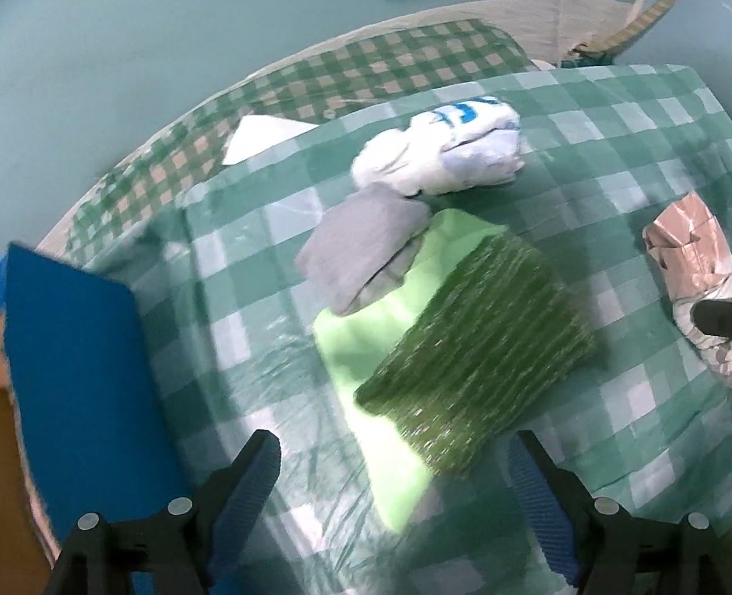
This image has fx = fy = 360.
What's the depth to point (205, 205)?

approximately 22.4 cm

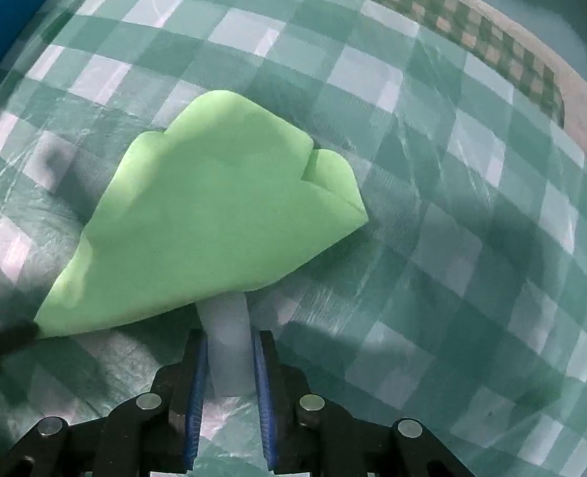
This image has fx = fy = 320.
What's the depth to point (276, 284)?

approximately 13.8 cm

